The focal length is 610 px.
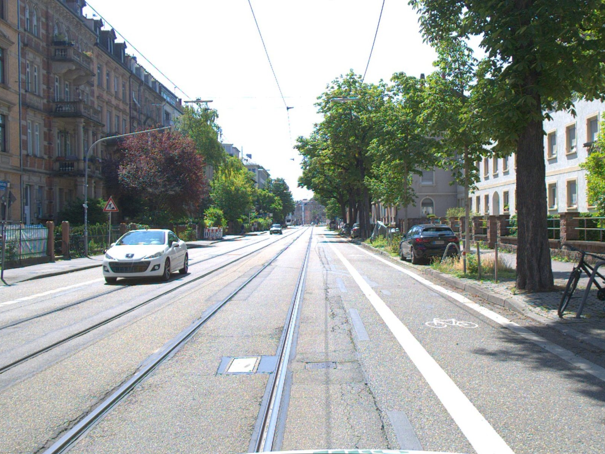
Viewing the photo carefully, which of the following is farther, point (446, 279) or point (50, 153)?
point (50, 153)

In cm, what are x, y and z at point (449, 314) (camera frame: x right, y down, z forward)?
(235, 133, 966)

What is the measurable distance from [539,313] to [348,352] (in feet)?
13.6

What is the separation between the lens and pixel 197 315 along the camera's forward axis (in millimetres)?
10028

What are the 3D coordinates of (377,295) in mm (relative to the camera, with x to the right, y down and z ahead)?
(1495, 1303, 12084)

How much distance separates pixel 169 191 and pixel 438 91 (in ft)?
99.0

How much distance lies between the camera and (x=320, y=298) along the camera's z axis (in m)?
11.8

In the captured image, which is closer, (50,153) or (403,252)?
(403,252)

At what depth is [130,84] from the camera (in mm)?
59318

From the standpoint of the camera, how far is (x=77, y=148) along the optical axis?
45.1 m

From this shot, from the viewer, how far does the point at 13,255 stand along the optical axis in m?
23.6

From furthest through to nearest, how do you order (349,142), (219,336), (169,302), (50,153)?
(349,142), (50,153), (169,302), (219,336)

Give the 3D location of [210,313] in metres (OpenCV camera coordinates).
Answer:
(-1.49, 1.34, 10.01)

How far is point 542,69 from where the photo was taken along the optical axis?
11722 millimetres

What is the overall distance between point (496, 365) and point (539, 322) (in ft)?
10.3

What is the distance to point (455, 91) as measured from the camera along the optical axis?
18498 millimetres

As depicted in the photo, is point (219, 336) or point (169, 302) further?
point (169, 302)

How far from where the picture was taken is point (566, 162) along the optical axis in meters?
34.7

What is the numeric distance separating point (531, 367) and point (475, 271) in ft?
32.6

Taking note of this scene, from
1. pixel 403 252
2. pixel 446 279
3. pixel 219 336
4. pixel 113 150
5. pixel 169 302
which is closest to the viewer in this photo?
pixel 219 336

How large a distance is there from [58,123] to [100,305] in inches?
1349

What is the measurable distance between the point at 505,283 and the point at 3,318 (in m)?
9.48

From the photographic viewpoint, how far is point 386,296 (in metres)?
12.0
